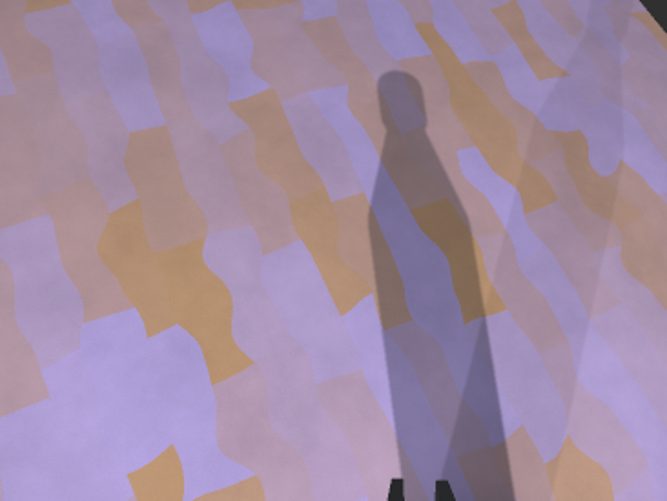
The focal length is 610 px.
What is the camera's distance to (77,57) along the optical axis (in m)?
0.461

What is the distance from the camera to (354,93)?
48.1cm

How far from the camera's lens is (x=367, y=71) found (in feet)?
1.615

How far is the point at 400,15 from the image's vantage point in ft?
1.723

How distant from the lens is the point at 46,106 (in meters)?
0.440

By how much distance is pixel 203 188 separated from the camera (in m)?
0.427

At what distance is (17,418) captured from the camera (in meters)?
0.352

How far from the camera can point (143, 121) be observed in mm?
445

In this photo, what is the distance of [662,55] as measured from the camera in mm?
550
